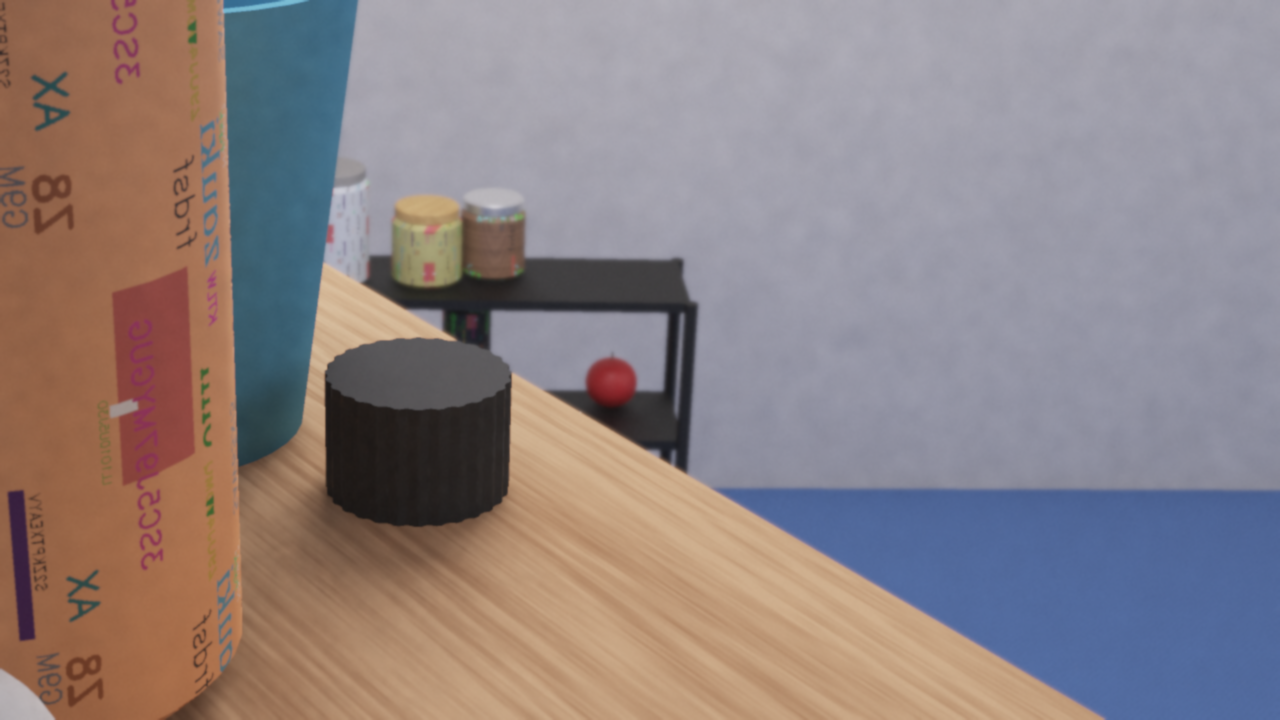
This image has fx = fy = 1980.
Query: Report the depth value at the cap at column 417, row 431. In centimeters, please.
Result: The cap at column 417, row 431 sits about 37.8 centimeters away.
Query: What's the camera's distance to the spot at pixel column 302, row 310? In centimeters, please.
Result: The spot at pixel column 302, row 310 sits about 40.5 centimeters away.
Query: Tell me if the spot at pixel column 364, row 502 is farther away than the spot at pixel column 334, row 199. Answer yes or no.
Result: no
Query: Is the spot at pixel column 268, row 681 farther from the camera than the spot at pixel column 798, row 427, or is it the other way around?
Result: The spot at pixel column 798, row 427 is further.
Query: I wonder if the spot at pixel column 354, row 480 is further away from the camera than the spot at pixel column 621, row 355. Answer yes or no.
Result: no
